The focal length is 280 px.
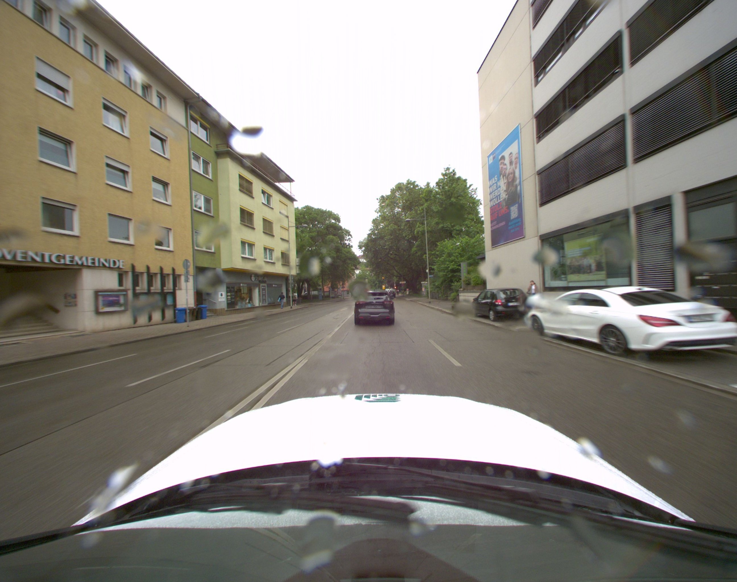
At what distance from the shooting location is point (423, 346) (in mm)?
7426

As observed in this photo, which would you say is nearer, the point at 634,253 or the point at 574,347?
the point at 574,347

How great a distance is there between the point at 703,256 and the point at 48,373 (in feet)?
57.6

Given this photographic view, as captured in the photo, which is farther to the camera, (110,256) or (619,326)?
(110,256)

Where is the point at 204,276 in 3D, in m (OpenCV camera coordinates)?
(-13.30, -1.01, 21.70)

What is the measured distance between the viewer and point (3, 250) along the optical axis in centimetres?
1030

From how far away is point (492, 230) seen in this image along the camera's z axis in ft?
66.2

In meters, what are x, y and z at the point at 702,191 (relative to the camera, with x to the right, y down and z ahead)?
(9.67, -2.85, 8.11)

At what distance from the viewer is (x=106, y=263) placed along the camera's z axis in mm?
13778

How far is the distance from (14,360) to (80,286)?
6124mm

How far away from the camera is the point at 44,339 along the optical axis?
1118cm

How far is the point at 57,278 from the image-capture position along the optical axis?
1346cm

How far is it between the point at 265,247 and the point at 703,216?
28407 mm

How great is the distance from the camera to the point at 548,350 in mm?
6520

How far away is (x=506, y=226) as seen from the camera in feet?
60.4

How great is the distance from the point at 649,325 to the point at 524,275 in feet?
40.3

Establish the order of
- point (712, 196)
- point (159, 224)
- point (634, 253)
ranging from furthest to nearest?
point (159, 224) → point (634, 253) → point (712, 196)

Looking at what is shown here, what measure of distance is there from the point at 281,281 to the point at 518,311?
87.6ft

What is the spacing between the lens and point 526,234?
1639 centimetres

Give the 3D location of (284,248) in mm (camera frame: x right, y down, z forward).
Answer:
(-10122, -4552, 31434)

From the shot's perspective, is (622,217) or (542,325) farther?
(622,217)

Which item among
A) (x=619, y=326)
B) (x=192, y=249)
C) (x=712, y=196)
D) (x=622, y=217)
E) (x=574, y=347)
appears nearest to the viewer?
(x=619, y=326)

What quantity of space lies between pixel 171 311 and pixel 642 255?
938 inches
